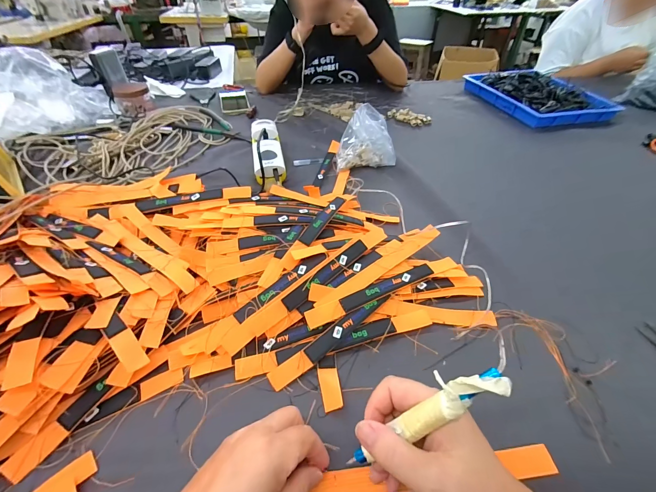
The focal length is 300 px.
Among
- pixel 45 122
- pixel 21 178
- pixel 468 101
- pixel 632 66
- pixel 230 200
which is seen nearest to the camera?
pixel 230 200

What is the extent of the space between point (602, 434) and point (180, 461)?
1.255 feet

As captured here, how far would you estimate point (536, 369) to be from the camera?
311 millimetres

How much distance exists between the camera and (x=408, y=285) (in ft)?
1.235

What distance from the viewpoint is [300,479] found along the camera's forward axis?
224 mm

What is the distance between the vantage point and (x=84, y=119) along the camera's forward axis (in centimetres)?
73.4

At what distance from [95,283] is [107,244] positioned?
0.322 ft

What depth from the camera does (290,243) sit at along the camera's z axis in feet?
1.306

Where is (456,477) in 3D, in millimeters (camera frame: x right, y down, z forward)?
(81, 147, 187)

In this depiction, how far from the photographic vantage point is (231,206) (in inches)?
17.77

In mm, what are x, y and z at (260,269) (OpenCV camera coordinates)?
(-88, 30, 384)

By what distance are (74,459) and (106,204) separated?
1.213 feet

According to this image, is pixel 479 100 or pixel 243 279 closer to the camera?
pixel 243 279

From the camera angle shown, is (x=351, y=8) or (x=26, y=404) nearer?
(x=26, y=404)

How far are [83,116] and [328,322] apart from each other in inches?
32.66

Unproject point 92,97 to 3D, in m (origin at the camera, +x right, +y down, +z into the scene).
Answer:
(-0.606, -0.381, 0.760)

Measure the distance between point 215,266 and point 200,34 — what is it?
2509 mm

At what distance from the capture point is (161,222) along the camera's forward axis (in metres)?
0.446

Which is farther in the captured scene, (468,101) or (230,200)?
(468,101)

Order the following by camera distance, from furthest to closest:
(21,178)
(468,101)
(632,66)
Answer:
(632,66)
(468,101)
(21,178)

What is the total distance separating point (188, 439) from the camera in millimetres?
266

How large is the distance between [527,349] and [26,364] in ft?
1.613

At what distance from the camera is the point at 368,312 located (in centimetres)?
34.9
